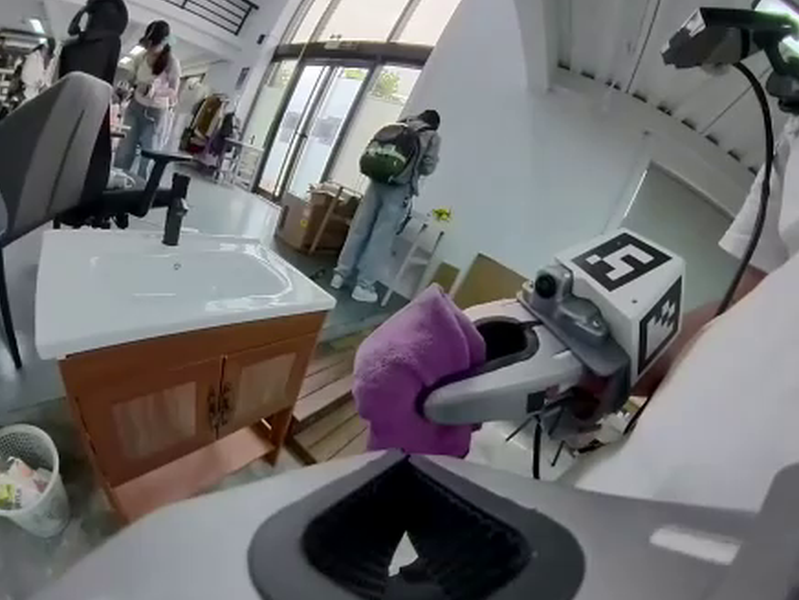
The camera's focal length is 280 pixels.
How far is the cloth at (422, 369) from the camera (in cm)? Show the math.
Real size ~ 7.6 cm
Opposite edges: (354, 363), (474, 374)
Apparent size = sqrt((474 - 354)**2 + (374 - 363)**2) = 121 px
Depth = focal length * real size / apparent size = 280 * 7.6 / 121 = 17.6 cm
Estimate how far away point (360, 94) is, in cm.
333.8
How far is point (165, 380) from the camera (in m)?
0.418
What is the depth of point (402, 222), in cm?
196.3
